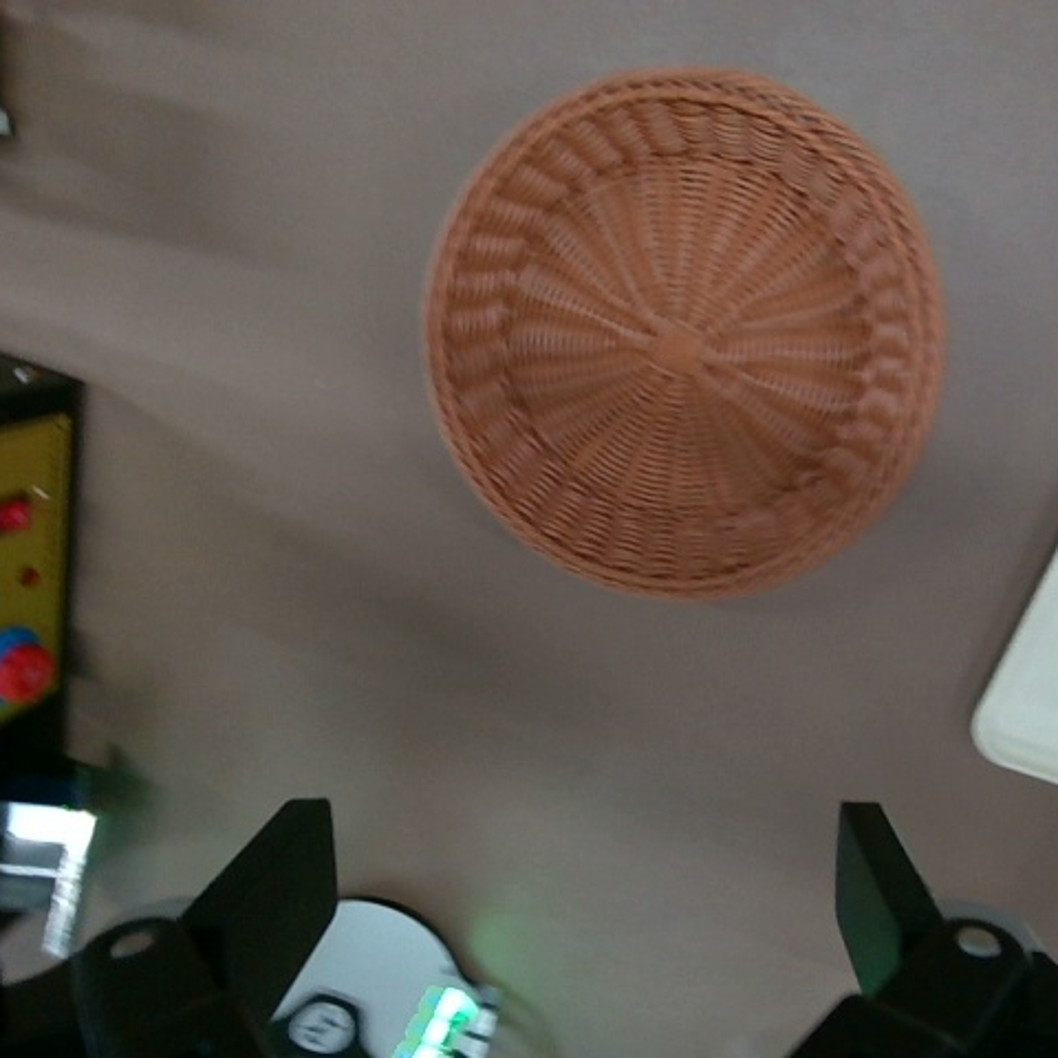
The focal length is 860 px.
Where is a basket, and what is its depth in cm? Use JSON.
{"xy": [686, 331], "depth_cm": 51.8}
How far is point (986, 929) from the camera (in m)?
0.104
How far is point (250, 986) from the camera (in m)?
0.118
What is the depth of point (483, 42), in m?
0.493
